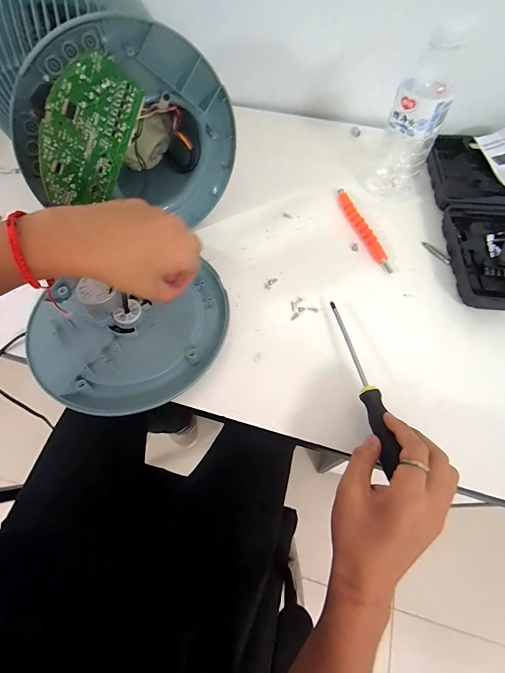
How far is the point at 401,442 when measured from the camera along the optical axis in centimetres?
29.3

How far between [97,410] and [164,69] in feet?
1.224

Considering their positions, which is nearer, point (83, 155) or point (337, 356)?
point (83, 155)

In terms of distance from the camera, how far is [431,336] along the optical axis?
0.427 meters

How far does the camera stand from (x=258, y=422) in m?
0.379

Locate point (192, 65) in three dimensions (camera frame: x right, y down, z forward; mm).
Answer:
(-65, -292, 359)

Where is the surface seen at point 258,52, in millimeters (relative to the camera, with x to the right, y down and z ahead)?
(11, -493, 578)

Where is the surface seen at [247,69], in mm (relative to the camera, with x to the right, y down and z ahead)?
(-9, -484, 603)

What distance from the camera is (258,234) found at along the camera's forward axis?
1.644ft

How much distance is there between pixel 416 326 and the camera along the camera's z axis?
43.2 cm

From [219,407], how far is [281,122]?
543mm

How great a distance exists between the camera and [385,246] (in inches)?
18.86

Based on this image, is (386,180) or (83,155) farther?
(386,180)

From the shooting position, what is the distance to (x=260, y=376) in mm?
404

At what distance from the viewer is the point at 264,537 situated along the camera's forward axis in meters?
0.502

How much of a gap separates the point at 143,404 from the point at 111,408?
0.036 meters

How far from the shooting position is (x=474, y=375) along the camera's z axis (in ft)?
1.336

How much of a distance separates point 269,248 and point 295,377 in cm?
20.0

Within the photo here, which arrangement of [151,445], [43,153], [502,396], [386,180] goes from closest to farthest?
[43,153]
[502,396]
[386,180]
[151,445]

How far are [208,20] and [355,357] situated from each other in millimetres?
571

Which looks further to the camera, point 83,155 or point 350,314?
point 350,314

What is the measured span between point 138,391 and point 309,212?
0.366m

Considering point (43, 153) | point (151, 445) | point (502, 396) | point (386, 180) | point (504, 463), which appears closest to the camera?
point (43, 153)
